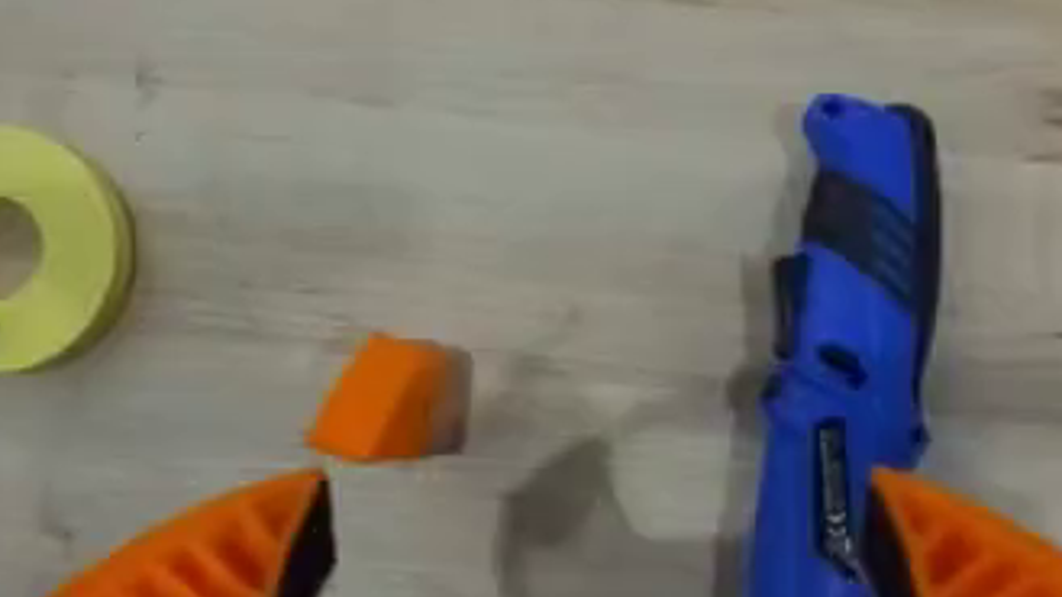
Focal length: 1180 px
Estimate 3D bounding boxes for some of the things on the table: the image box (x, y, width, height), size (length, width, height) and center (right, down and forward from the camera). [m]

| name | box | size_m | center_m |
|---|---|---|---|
| orange block | [307, 332, 161, 129] | [0.037, 0.029, 0.089] | [-0.042, 0.032, 0.376] |

